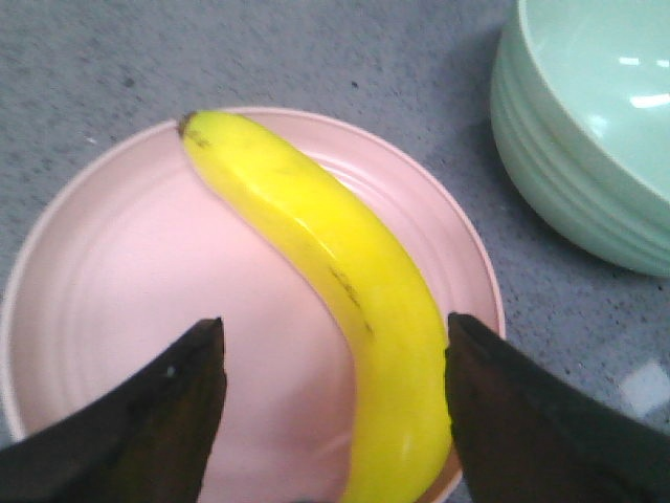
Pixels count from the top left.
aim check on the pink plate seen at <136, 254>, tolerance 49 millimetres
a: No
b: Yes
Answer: a
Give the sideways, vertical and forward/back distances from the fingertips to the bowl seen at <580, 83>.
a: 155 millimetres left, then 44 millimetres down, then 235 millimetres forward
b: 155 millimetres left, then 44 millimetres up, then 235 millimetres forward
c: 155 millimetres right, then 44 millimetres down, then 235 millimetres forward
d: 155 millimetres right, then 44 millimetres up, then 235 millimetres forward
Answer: d
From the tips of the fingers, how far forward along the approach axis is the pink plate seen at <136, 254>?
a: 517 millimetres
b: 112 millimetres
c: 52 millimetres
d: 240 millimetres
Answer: b
